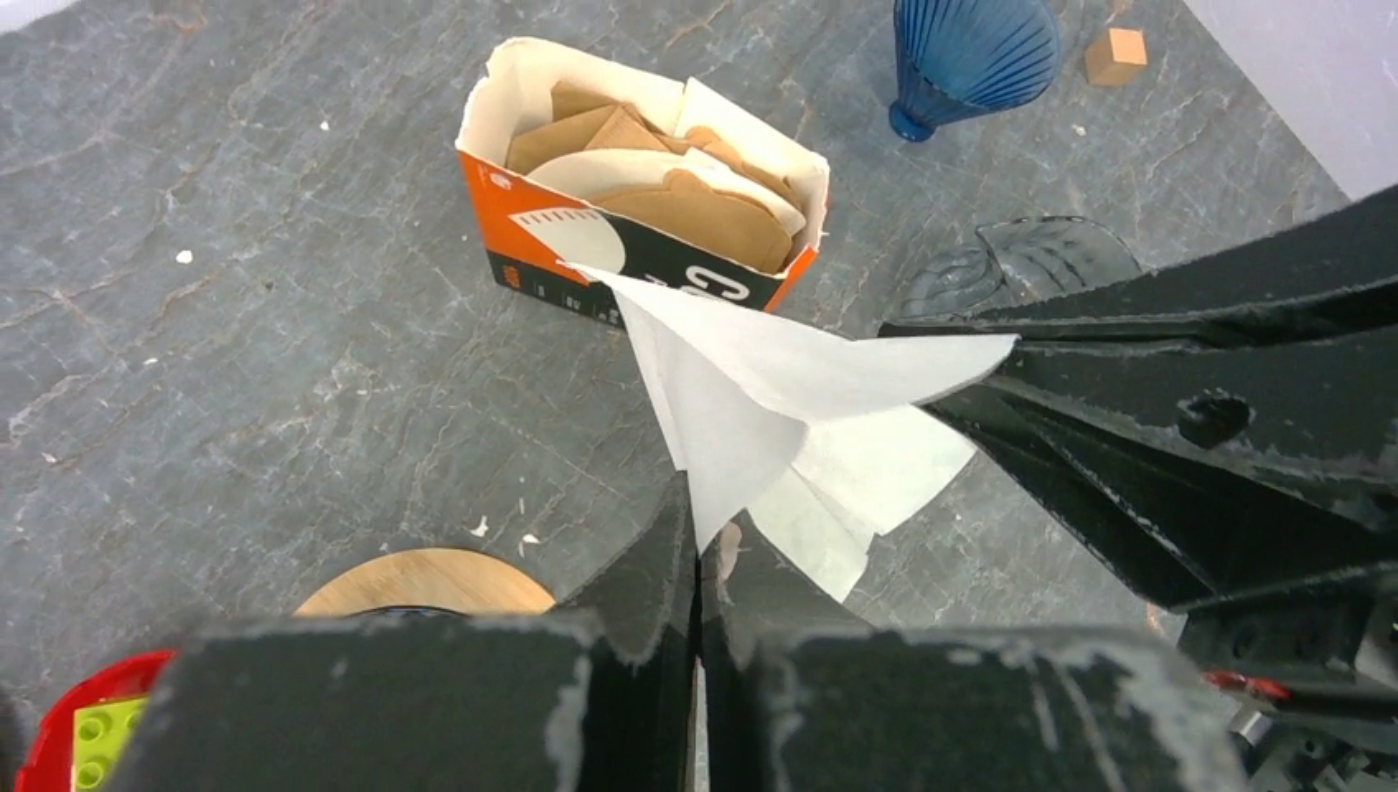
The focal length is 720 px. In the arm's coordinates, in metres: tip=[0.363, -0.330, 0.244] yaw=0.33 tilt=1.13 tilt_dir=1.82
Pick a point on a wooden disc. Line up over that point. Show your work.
Wooden disc: pixel (464, 581)
Going straight down, the gripper lands at: (633, 539)
Gap right in the picture ≈ -0.068 m
Gap up in the picture ≈ -0.019 m
Picture right, in the arm's axes = (cos(yaw), sin(yaw)) = (cos(0.33), sin(0.33)) = (0.946, 0.324)
Picture up, in the arm's axes = (-sin(yaw), cos(yaw)) = (-0.324, 0.946)
Move = gap right · picture right + gap up · picture up = -0.068 · (0.946, 0.324) + (-0.019) · (-0.324, 0.946) = (-0.058, -0.040) m
Goal = tip + move = (0.363, -0.330) + (-0.058, -0.040) = (0.305, -0.370) m
Distance to move = √((-0.058)² + (-0.040)²) = 0.070 m
Already lined up (within 0.02 m)? 0.070 ≥ 0.02, so no
